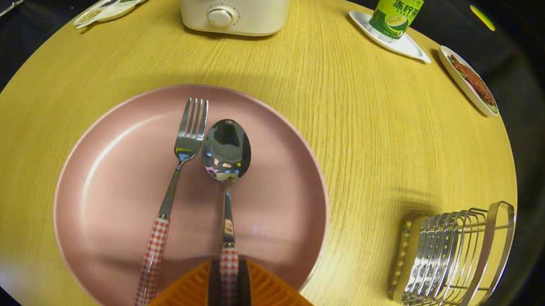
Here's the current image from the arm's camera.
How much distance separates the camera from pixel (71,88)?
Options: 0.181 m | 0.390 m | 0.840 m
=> 0.181 m
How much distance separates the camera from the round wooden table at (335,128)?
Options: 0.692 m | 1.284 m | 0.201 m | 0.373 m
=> 0.201 m
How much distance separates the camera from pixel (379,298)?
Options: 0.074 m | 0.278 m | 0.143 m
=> 0.143 m
